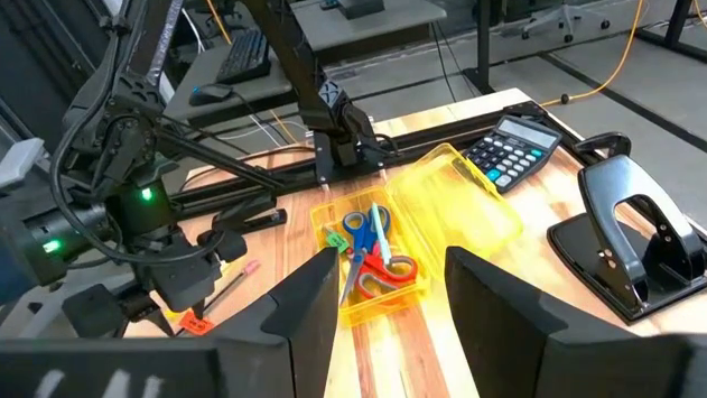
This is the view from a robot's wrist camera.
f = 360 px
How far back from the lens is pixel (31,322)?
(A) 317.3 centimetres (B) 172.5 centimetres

B

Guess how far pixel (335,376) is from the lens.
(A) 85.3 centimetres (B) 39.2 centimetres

B

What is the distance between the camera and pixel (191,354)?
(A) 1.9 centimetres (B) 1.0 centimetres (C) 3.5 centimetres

C

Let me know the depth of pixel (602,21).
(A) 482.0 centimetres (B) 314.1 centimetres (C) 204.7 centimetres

B

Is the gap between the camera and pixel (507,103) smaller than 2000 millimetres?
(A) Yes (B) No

A

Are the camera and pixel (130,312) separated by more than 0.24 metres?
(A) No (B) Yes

B

